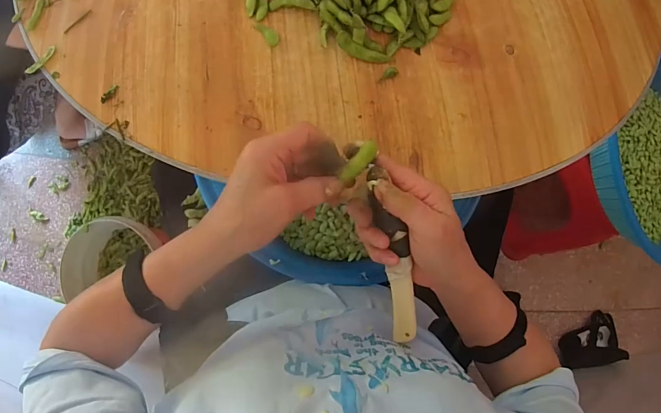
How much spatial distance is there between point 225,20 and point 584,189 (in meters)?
0.73

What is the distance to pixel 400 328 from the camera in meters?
0.35

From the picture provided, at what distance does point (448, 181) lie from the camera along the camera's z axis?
379 mm

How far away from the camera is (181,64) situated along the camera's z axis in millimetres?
373

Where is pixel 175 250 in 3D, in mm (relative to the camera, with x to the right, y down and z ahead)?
(-121, 35, 290)

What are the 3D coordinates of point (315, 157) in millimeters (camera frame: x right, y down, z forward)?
(-12, -40, 317)

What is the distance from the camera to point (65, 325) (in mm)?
285

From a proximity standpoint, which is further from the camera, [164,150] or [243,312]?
[243,312]

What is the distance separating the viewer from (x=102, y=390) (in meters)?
0.23

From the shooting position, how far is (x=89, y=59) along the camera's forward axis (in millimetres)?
370

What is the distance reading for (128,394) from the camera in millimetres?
248

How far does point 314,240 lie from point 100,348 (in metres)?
0.34

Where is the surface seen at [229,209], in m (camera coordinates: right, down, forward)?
(-0.074, 0.002, 0.283)

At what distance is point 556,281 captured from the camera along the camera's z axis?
111.5 centimetres

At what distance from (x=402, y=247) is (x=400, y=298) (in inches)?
2.01

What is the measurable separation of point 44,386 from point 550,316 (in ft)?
4.32

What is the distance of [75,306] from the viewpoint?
0.928 ft

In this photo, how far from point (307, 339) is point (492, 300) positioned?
17.0cm

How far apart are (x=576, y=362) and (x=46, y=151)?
1912mm
